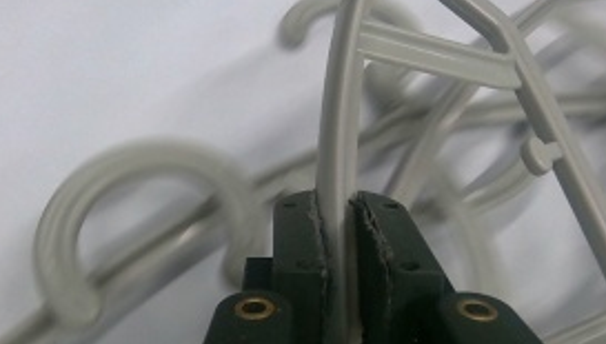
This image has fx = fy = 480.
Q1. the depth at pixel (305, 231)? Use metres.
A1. around 0.086 m

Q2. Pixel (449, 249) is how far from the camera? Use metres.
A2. around 0.179 m

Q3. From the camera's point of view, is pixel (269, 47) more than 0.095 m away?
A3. yep

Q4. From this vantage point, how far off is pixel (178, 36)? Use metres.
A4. around 0.227 m

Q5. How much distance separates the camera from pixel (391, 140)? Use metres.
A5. around 0.202 m

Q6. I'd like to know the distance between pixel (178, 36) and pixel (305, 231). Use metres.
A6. around 0.169 m

